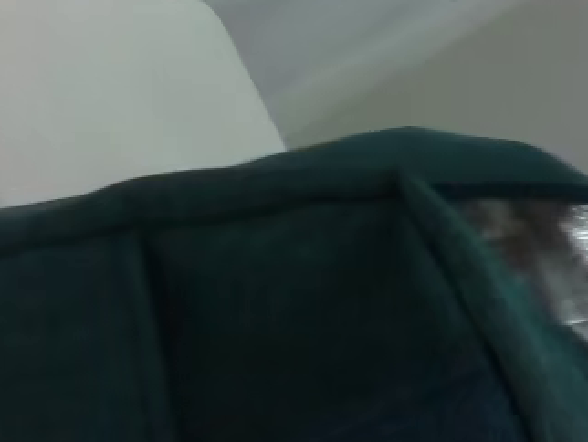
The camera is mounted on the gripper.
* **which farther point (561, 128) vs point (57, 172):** point (561, 128)
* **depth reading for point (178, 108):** 29.7 inches
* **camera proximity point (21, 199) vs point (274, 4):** point (21, 199)
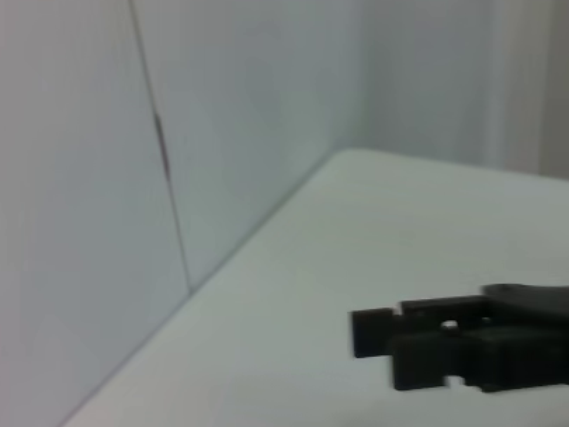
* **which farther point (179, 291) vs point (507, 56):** point (507, 56)
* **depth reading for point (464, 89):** 41.9 inches
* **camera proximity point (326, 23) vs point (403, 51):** point (326, 23)
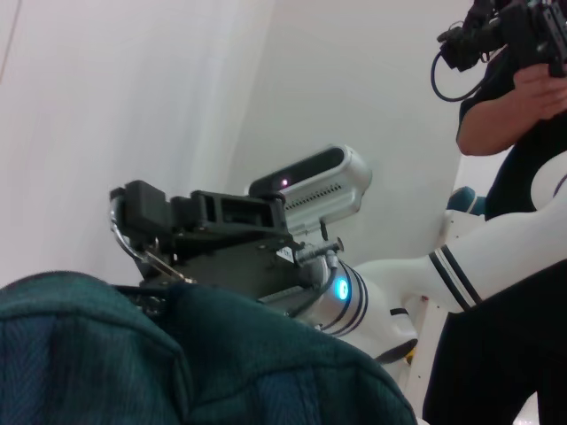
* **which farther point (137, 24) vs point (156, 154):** point (156, 154)
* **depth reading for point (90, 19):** 25.5 inches
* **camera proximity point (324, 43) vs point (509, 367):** point (509, 367)
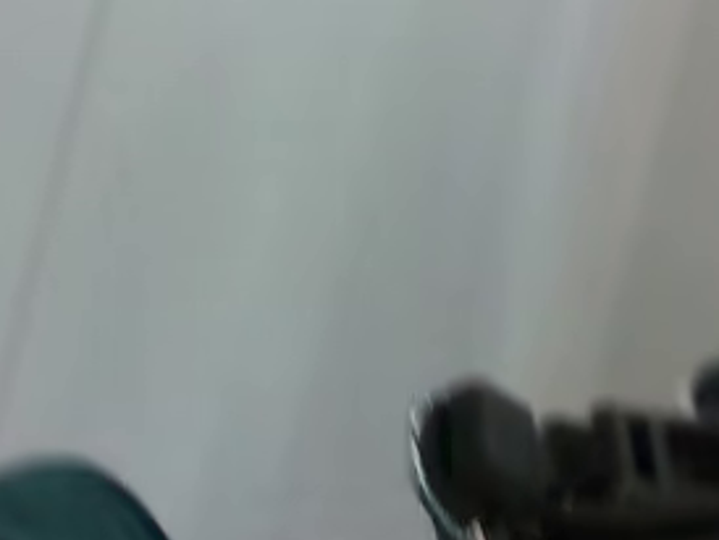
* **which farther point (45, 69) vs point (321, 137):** point (321, 137)
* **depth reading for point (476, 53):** 41.0 inches
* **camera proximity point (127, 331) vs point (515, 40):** point (127, 331)
